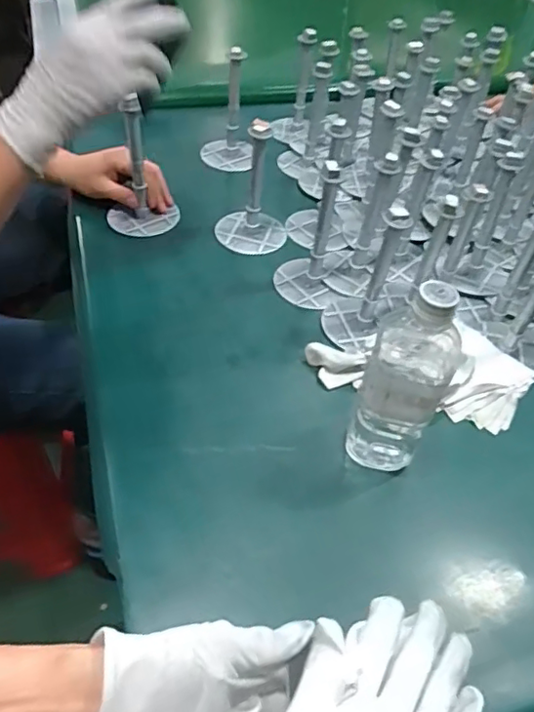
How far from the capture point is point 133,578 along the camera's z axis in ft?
1.518

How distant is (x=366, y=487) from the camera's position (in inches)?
20.85

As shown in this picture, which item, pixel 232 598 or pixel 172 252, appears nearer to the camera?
pixel 232 598

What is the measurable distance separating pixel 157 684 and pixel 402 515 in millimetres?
269

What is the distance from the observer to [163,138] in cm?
95.0

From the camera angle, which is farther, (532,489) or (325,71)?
(325,71)

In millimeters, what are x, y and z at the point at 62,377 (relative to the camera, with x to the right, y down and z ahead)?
(-256, 27, 720)

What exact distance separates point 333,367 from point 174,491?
0.693 ft

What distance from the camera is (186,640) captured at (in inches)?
13.80

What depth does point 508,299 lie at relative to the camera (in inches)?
26.84

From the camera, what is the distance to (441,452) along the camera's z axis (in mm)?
569

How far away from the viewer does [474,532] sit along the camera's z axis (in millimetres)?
519

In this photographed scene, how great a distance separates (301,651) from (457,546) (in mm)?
200

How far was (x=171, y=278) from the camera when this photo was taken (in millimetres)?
714

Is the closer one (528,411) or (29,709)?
(29,709)

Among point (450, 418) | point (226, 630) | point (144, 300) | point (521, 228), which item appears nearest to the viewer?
point (226, 630)

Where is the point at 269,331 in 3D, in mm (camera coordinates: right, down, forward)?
(3, -29, 663)

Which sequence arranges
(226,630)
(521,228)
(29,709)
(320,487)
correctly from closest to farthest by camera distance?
(29,709) < (226,630) < (320,487) < (521,228)

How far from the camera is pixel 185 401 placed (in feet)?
1.932

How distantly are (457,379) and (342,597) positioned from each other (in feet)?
0.875

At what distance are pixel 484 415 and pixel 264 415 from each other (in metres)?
0.231

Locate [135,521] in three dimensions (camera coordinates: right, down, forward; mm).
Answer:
(-115, 144, 500)

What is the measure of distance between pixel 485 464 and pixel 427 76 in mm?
620
